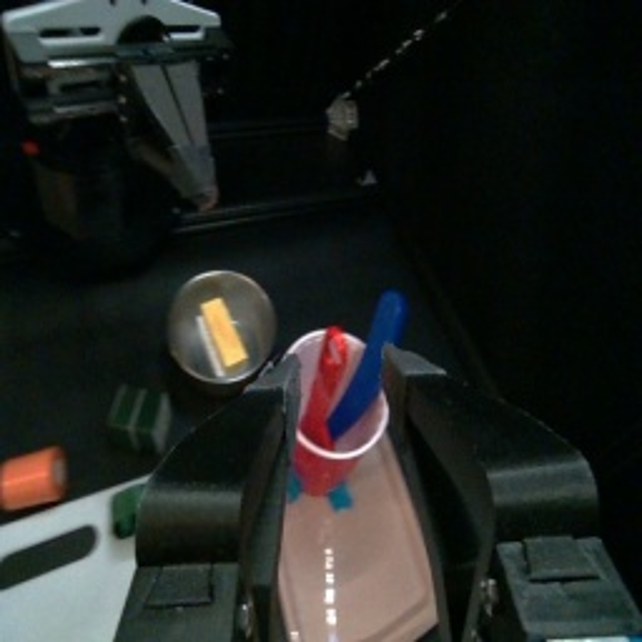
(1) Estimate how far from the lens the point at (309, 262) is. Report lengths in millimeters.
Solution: 591
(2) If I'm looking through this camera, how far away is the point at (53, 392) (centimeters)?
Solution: 43.7
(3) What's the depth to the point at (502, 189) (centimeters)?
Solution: 46.8
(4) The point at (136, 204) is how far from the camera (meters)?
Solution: 0.533
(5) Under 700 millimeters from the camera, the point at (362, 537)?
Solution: yes
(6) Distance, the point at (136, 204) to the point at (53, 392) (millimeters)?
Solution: 208
